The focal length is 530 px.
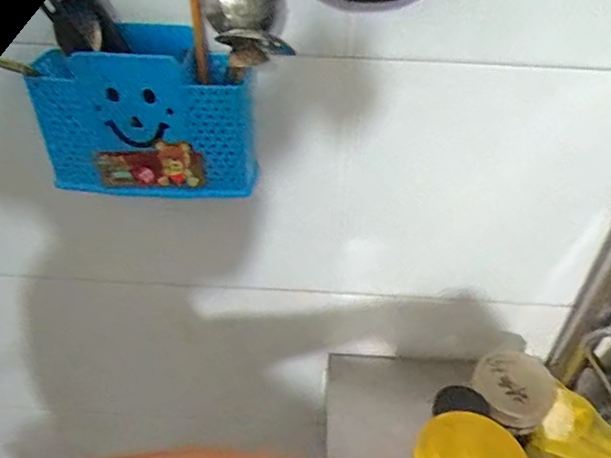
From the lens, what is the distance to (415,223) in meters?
0.588

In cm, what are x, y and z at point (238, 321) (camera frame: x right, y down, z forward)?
(-8.6, 11.8, 68.2)

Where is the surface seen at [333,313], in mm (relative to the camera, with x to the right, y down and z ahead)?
(35, 107, 673)

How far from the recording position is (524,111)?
0.493 metres

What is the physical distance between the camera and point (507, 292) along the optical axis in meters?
0.637

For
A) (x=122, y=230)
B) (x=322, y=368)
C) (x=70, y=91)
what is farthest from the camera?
(x=322, y=368)

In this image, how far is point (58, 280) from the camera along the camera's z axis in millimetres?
651

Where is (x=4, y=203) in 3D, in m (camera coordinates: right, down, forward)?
(-0.324, -0.028, 0.572)

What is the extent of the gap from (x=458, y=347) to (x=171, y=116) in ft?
1.564

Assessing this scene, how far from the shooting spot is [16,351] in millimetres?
728

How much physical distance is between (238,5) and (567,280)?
0.470 m

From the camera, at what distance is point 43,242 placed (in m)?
0.609

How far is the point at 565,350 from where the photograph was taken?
0.658 metres

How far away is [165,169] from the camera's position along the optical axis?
1.529 feet

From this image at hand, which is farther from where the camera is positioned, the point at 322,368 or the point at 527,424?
the point at 322,368

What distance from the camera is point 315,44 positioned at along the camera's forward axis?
1.507 ft

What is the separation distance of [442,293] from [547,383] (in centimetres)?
15.0

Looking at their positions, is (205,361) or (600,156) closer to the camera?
(600,156)

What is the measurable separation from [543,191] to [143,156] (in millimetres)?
401

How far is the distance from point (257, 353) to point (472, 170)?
1.215 ft

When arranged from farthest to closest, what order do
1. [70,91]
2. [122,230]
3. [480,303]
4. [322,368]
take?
[322,368] → [480,303] → [122,230] → [70,91]

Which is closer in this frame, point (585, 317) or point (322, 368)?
point (585, 317)

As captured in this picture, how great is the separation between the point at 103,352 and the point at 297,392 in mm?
271
